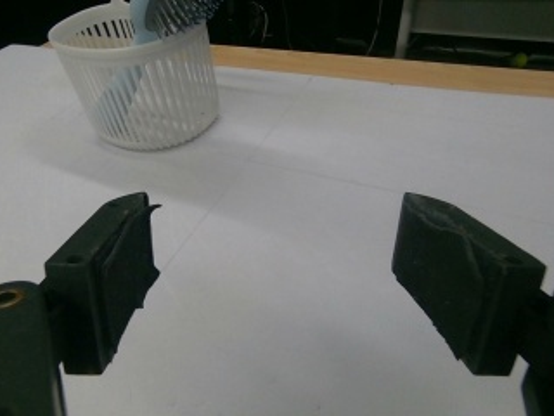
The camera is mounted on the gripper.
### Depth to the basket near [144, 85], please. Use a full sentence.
Measured from the camera, the basket near [144, 85] is 27.5cm away.

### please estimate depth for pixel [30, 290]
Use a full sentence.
Relative to the camera, pixel [30, 290] sits at a depth of 6.3cm.

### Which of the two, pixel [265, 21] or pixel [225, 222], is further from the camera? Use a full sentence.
Of pixel [265, 21] and pixel [225, 222], the one with the larger depth is pixel [265, 21].

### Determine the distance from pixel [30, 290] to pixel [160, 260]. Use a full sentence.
A string stretched from pixel [30, 290] to pixel [160, 260] would measure 17.8cm.

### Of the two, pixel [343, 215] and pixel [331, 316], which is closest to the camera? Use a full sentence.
Of pixel [343, 215] and pixel [331, 316], the shallower in depth is pixel [331, 316].

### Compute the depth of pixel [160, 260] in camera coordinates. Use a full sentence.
Pixel [160, 260] lies at roughly 23.6cm from the camera.

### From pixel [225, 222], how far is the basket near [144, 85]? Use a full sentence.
Pixel [225, 222] and the basket near [144, 85] are 12.2cm apart.

